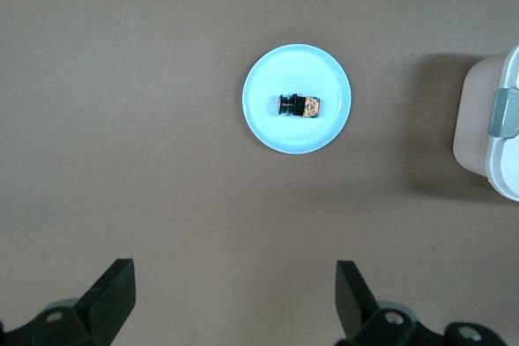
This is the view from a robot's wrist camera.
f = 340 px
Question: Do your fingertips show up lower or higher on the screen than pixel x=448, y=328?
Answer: higher

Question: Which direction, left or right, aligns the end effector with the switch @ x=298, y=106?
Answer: right

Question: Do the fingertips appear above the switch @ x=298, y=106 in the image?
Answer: no

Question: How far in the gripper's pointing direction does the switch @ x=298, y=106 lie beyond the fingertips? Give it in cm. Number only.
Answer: 41.9

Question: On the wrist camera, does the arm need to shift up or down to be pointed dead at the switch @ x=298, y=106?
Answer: up

